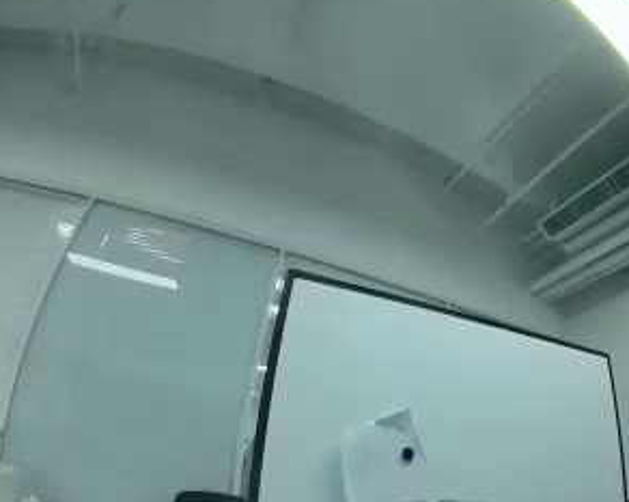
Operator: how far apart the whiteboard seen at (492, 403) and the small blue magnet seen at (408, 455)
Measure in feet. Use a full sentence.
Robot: Taking depth into account, the whiteboard seen at (492, 403) and the small blue magnet seen at (408, 455) are 0.9 ft apart.
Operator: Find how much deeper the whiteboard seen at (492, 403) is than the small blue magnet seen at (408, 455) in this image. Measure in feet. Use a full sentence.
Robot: The distance from the camera to the whiteboard seen at (492, 403) exceeds that to the small blue magnet seen at (408, 455) by 0.3 ft.
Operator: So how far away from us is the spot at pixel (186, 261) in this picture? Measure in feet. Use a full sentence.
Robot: The picture puts the spot at pixel (186, 261) at a depth of 5.6 ft.
